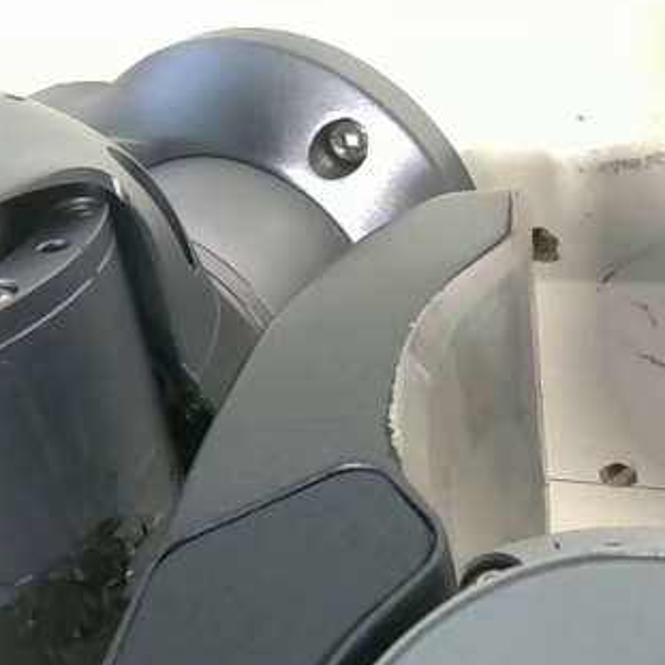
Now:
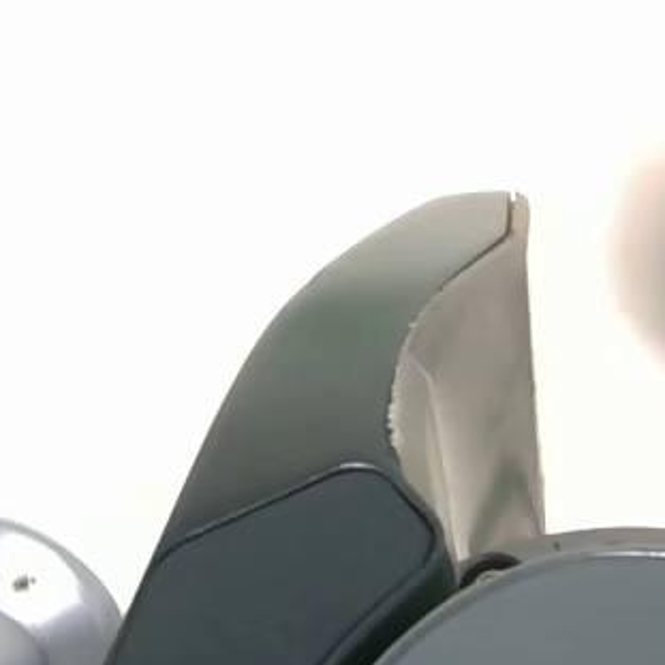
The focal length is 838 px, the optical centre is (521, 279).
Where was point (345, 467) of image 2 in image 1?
on the gripper
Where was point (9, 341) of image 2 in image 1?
out of view
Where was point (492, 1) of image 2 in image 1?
out of view
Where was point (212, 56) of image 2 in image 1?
out of view
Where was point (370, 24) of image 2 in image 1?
out of view
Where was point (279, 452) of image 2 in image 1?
on the gripper
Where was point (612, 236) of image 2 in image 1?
out of view
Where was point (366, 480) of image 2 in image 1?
on the gripper
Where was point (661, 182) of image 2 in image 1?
out of view
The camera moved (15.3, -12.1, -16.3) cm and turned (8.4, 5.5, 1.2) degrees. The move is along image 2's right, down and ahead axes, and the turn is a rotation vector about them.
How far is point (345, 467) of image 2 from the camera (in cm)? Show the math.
Same point in image 1: it moves with the camera, so can't triangulate
Depth by eye ≈ 7.4 cm
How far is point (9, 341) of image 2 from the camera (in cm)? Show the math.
Same point in image 1: out of view, so can't triangulate
Depth by eye ≈ 31.9 cm
